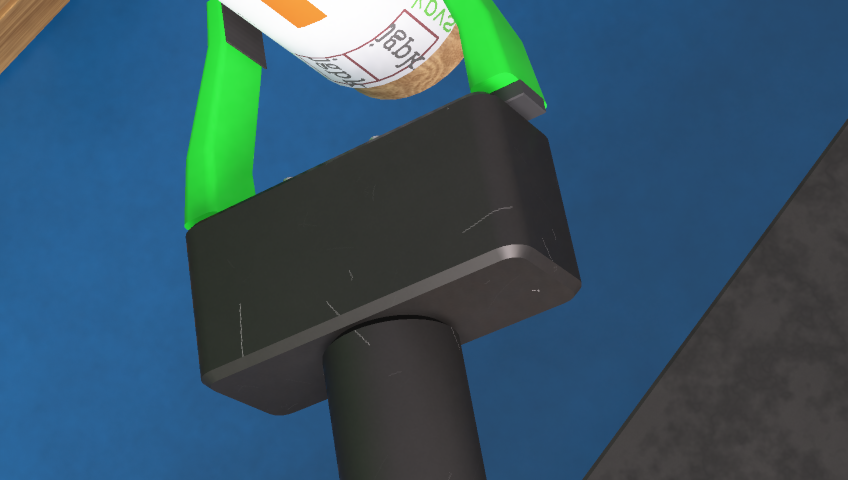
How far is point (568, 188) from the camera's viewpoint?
1.545 m

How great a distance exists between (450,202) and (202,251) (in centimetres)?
9.4

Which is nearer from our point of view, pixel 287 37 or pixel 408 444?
pixel 408 444

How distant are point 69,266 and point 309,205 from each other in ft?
3.457

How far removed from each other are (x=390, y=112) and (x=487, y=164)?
1088 mm

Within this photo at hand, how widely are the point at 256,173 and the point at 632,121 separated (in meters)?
0.361

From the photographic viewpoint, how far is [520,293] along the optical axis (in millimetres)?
501

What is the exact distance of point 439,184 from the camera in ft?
1.630

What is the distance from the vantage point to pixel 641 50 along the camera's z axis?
1587 millimetres

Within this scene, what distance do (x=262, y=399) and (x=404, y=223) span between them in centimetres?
8.5

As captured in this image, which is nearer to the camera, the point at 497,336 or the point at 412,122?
the point at 412,122

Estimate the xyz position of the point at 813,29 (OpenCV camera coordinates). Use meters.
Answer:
(0.377, -0.204, 1.590)

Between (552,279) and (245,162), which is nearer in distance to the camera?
(552,279)

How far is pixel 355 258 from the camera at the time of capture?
0.504 m

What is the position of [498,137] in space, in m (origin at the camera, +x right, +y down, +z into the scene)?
(0.023, -0.031, 0.496)

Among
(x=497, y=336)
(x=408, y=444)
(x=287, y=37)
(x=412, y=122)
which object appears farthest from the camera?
(x=497, y=336)

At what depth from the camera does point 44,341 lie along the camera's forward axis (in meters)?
1.511

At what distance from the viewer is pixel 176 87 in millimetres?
1586

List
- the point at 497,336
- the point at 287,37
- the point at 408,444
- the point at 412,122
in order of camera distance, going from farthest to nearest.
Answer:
the point at 497,336 → the point at 287,37 → the point at 412,122 → the point at 408,444

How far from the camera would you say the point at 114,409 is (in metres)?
1.489

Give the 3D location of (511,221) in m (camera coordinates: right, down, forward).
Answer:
(0.026, -0.005, 0.482)

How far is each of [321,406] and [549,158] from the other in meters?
0.986

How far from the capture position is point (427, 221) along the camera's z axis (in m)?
0.495
